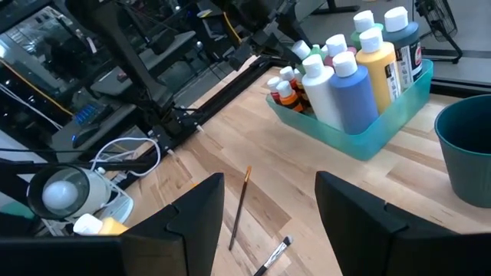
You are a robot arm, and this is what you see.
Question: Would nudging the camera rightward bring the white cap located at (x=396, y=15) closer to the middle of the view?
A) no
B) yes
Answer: B

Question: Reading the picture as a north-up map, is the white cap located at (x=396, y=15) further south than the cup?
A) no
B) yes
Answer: A

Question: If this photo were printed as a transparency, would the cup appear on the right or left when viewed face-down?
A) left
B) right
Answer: A

